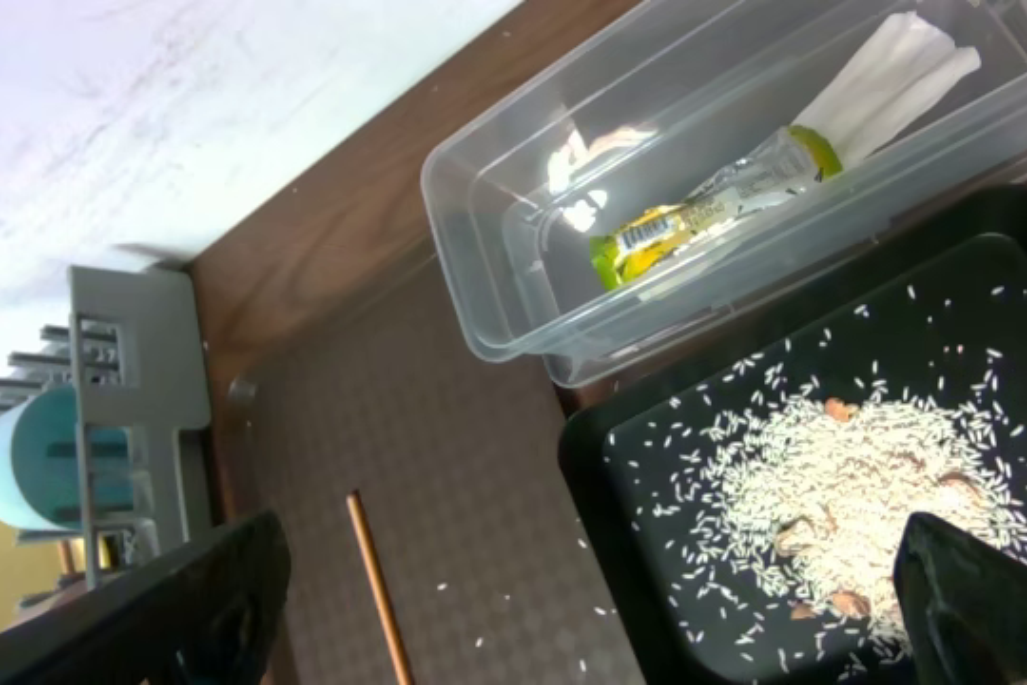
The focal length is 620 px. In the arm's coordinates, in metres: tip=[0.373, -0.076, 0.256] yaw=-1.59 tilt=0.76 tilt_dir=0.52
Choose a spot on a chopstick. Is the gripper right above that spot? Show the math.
Chopstick: pixel (354, 495)
Going straight down, the gripper lands at: (802, 496)
Offset right in the picture ≈ -0.315 m
Offset up in the picture ≈ -0.007 m
Picture right, in the arm's axes = (cos(yaw), sin(yaw)) = (cos(-1.59), sin(-1.59)) = (-0.019, -1.000)
Picture up, in the arm's axes = (-sin(yaw), cos(yaw)) = (1.000, -0.019)
Move = offset right × picture right + offset up × picture up = -0.315 × (-0.019, -1.000) + (-0.007) × (1.000, -0.019) = (-0.001, 0.315) m
Goal = tip + move = (0.373, -0.076) + (-0.001, 0.315) = (0.372, 0.239) m
Length of the move = √((-0.001)² + 0.315²) = 0.315 m
Lined up (within 0.02 m)? 0.315 ≥ 0.02, so no
